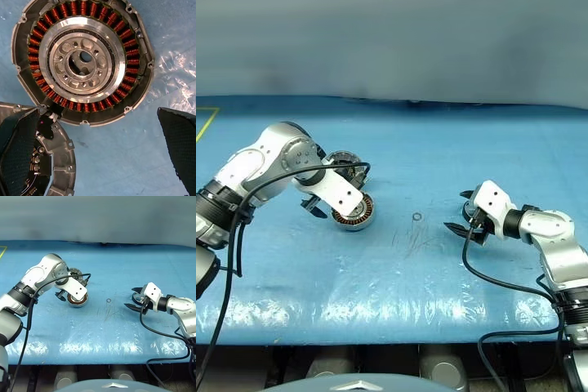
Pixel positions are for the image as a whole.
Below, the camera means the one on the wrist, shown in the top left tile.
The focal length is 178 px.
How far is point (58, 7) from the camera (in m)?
0.107
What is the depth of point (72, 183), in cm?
12.7
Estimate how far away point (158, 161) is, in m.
0.181
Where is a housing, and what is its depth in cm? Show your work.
Location: (82, 58)
Opposite edges: (12, 58), (153, 59)
Size in the image = sqrt((153 - 12)^2 + (59 - 58)^2) = 141 px
True size: about 9.4 cm
Distance from the camera = focal length * true size / size in the image = 178 * 9.4 / 141 = 11.9 cm
